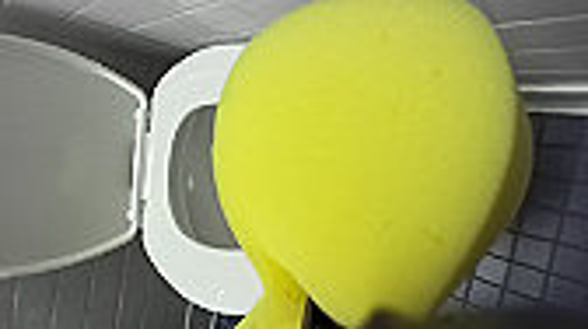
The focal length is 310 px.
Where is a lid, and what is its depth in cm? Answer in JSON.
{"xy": [71, 103], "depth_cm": 51.2}
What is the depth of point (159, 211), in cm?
53.1
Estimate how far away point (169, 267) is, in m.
0.49
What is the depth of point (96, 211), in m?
0.54
